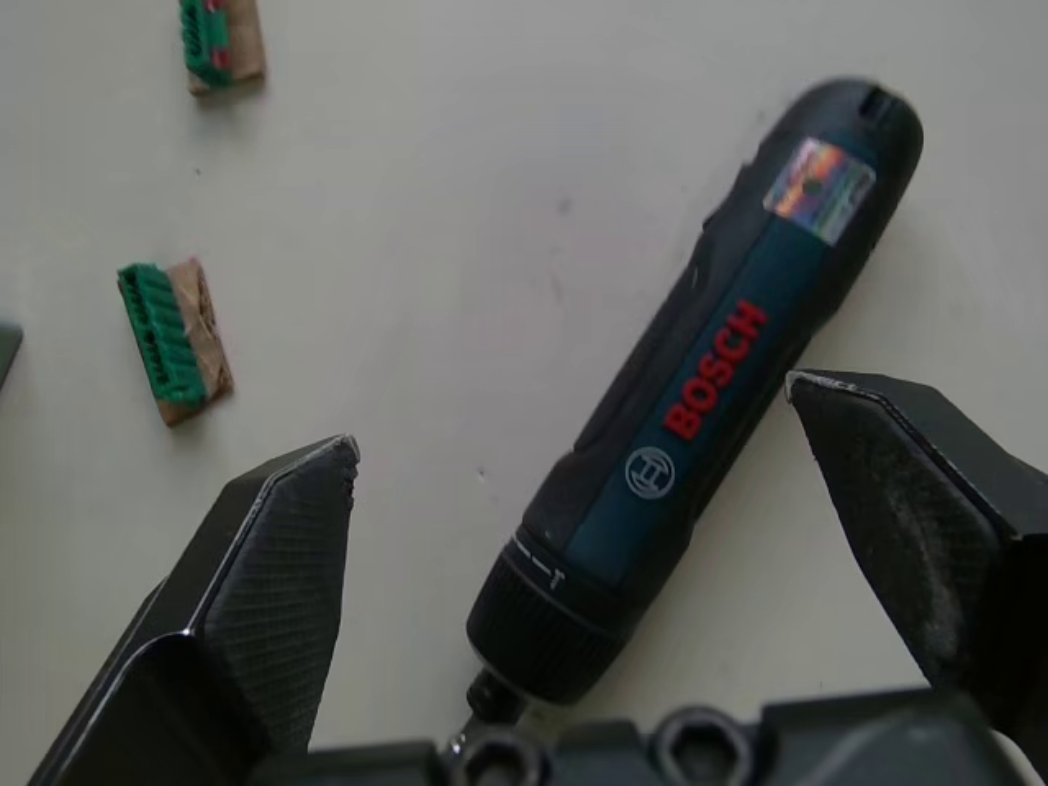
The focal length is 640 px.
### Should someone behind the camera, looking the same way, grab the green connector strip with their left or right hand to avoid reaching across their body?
Left.

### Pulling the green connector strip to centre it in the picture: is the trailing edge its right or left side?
Left.

